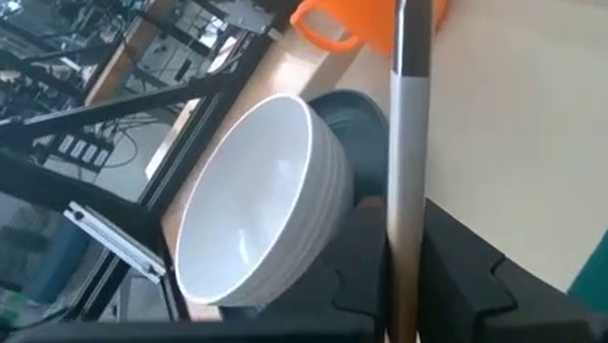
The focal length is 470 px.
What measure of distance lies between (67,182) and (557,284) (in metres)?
0.531

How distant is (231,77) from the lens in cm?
62.4

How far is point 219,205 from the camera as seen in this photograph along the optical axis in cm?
37.4

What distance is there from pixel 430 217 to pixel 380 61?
1.092 feet

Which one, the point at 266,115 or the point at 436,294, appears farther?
the point at 266,115

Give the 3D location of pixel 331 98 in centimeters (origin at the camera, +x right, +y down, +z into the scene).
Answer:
(2.4, -6.1, 38.2)

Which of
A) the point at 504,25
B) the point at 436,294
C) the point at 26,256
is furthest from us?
the point at 26,256

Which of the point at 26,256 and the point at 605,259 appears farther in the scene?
the point at 26,256

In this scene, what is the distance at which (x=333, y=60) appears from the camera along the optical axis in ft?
1.417

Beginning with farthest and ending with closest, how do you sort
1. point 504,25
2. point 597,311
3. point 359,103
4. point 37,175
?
point 37,175 → point 359,103 → point 504,25 → point 597,311

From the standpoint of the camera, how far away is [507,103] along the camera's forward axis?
0.899 feet

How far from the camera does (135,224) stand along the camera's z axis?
62.5 centimetres

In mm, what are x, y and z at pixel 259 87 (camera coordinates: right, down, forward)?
(-56, -107, 601)

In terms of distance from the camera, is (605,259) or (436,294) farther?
(605,259)

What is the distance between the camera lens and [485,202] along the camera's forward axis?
0.847ft

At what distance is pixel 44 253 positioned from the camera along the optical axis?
6.861 feet

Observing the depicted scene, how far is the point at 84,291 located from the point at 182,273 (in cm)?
40.6

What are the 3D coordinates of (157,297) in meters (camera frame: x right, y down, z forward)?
(-0.162, 0.140, 0.554)

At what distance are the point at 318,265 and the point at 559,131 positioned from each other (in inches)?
8.61

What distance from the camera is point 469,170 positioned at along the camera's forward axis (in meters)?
0.277

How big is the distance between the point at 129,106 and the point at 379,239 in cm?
54.3

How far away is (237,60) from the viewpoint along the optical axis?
0.622 meters

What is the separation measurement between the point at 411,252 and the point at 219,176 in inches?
12.27
